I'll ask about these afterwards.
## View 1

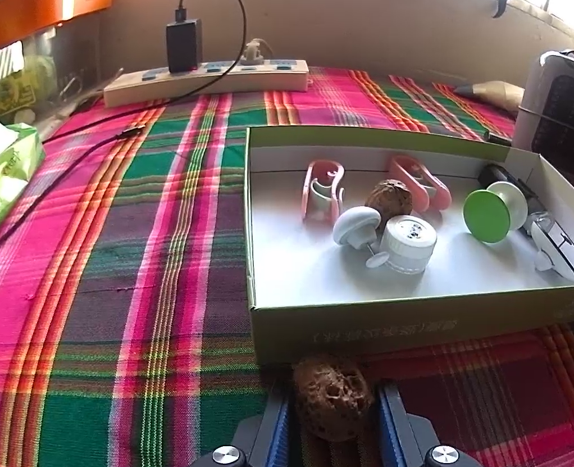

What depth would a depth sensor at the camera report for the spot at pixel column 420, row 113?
14.6 inches
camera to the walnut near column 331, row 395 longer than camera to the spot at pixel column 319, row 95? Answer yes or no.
no
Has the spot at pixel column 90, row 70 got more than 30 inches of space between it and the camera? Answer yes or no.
no
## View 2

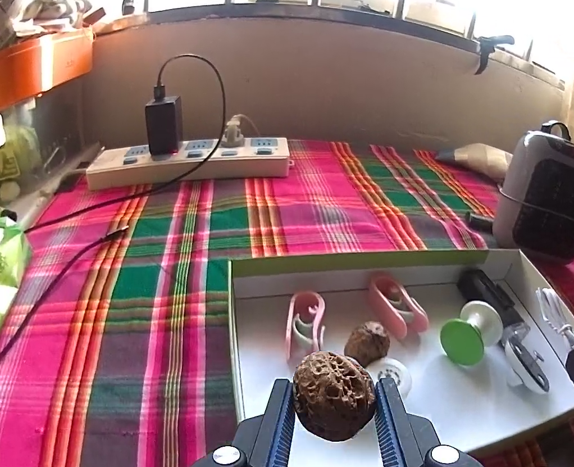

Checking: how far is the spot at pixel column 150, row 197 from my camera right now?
14.4 inches
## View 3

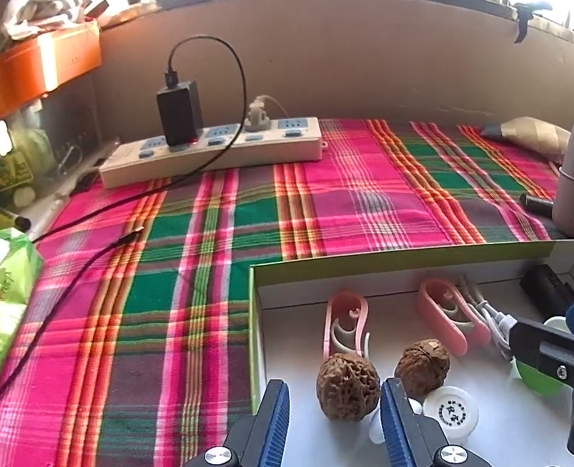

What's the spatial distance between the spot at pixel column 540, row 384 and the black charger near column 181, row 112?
15.3 inches
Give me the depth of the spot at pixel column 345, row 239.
9.8 inches
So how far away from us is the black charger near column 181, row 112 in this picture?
13.8 inches
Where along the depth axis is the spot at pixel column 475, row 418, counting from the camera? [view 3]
4.6 inches
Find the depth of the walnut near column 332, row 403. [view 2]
3.7 inches
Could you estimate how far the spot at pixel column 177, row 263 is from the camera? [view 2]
10.6 inches
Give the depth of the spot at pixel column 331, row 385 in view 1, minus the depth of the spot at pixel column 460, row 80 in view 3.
-15.1 inches
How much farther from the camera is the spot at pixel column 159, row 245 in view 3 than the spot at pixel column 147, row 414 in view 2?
4.0 inches
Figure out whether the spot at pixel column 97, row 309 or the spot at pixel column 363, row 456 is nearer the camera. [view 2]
the spot at pixel column 363, row 456
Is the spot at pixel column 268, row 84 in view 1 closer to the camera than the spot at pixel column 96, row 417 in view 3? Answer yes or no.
no
